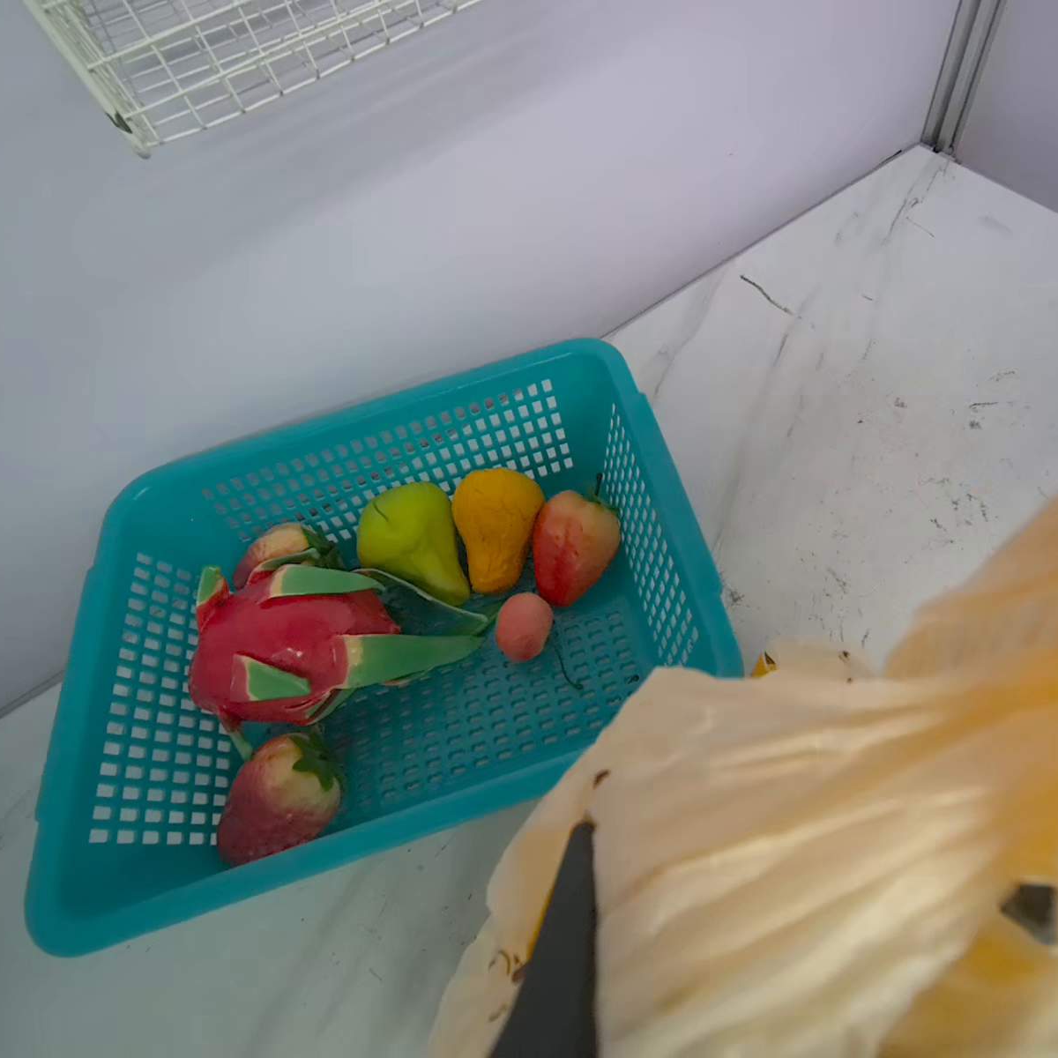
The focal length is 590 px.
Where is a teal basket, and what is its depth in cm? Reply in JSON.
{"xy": [189, 900], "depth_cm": 26.3}
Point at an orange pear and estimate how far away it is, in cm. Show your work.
Position in the image: (495, 529)
Edge pixels: (471, 586), (507, 470)
Size in pixels = sqrt((507 - 471)^2 + (586 - 470)^2) = 121 px
Real size: about 8.1 cm
Depth = focal length * real size / size in pixels = 590 * 8.1 / 121 = 39.5 cm
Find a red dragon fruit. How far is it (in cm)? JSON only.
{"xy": [292, 643], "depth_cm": 34.3}
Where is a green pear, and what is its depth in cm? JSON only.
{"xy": [410, 540], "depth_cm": 39.9}
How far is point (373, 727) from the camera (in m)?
0.399
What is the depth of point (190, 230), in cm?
34.5
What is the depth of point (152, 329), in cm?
36.4
